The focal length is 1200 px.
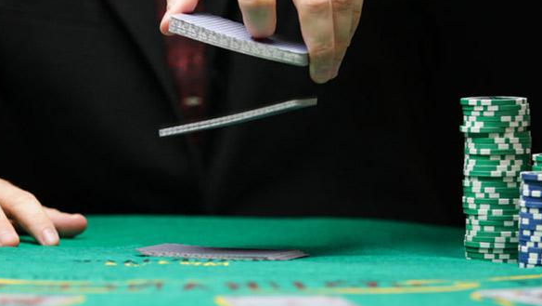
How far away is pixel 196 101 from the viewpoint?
397 cm

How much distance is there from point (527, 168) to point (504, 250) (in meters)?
0.19

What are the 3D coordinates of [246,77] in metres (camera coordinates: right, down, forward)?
(-0.08, -0.25, 3.96)

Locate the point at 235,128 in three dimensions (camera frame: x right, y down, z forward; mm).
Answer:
(-118, -80, 3961)

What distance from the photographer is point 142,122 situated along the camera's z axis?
4053 millimetres

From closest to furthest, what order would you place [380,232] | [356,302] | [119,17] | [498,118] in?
[356,302] < [498,118] < [380,232] < [119,17]

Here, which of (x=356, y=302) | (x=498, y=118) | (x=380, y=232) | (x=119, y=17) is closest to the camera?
(x=356, y=302)

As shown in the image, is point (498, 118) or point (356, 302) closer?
point (356, 302)

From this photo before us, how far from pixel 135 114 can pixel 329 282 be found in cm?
224

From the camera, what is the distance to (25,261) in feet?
7.55

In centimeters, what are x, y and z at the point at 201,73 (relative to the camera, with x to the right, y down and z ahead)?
(-23, -26, 397)

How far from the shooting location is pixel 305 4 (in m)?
2.31

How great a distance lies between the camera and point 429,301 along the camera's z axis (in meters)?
1.72

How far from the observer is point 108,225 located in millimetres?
3272

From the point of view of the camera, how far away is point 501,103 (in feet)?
8.12

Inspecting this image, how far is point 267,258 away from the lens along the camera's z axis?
96.1 inches

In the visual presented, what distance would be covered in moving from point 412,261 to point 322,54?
1.46 feet

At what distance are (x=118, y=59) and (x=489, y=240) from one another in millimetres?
1930

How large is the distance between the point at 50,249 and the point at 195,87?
145 cm

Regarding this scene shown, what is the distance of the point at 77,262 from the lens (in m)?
2.29

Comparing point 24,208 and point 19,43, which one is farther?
point 19,43

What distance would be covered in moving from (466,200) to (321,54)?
0.45 m

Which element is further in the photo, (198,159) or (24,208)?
(198,159)
